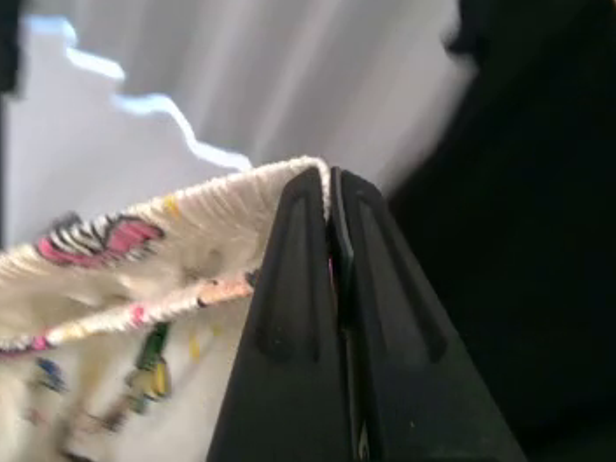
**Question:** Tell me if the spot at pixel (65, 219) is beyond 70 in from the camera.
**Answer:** No.

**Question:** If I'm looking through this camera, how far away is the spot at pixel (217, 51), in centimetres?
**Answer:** 122 cm.

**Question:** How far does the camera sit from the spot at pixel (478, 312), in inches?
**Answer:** 17 in.

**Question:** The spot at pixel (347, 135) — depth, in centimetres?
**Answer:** 120 cm.

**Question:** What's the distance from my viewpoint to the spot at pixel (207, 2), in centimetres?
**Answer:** 116 cm.

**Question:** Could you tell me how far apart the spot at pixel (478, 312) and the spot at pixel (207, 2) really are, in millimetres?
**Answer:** 968 mm.

